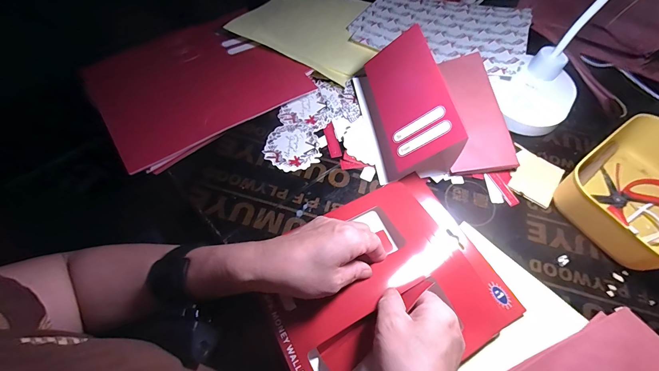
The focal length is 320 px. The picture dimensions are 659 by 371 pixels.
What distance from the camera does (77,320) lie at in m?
0.277

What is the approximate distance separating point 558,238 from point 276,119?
0.387 meters

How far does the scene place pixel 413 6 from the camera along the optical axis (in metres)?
0.599

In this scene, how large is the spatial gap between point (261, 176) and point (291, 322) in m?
0.180

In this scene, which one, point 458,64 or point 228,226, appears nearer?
point 228,226

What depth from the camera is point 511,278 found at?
0.350 metres

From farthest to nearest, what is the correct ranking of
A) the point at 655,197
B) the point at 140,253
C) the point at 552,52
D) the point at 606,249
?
1. the point at 552,52
2. the point at 655,197
3. the point at 606,249
4. the point at 140,253

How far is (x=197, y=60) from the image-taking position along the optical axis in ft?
1.510

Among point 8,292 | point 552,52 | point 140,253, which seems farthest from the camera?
point 552,52

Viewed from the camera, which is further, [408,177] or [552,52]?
[552,52]

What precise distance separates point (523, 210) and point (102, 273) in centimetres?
46.7

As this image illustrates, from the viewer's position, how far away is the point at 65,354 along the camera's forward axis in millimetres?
213

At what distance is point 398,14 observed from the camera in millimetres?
591

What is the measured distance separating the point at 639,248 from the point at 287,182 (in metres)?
0.393

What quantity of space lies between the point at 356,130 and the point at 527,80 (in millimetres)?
282

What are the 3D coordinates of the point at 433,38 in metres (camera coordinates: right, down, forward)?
(0.179, -0.253, 0.547)

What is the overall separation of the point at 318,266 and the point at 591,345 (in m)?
0.280

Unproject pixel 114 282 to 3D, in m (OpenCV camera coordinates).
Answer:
(-0.195, 0.088, 0.290)

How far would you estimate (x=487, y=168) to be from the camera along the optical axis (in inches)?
16.29

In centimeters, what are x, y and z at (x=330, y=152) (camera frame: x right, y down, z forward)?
(0.1, -4.4, 42.6)

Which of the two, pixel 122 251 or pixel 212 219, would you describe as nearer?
pixel 122 251

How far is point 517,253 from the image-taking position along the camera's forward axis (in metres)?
0.369

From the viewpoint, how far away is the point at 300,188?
1.305 feet
